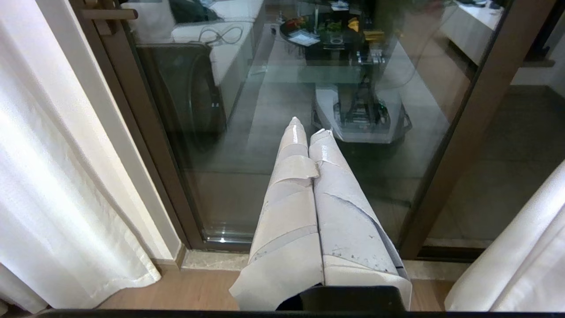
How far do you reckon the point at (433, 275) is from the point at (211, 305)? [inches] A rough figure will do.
36
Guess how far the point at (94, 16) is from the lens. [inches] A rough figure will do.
24
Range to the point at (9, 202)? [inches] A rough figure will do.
30
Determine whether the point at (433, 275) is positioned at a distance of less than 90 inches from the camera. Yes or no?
yes
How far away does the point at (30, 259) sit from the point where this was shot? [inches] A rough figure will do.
35
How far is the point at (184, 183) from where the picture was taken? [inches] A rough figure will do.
39
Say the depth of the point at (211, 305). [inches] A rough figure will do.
44
